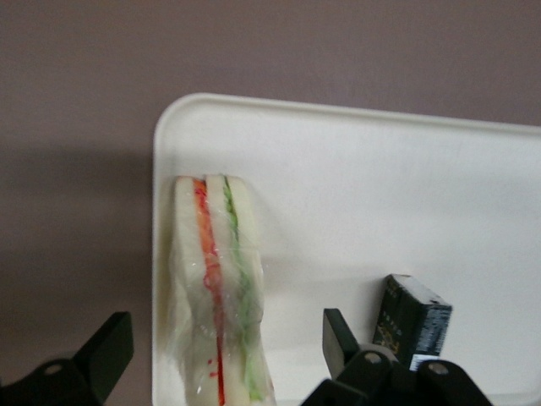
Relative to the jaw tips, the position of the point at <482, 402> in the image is lower.
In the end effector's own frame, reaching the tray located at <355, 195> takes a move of 8 cm to the right, 4 cm up and 10 cm forward.
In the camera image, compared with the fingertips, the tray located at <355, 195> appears higher.
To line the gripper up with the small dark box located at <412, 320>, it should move 11 cm to the right and 4 cm down.
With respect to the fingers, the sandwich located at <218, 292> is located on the left.
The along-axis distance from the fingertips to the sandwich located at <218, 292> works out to 1 cm.
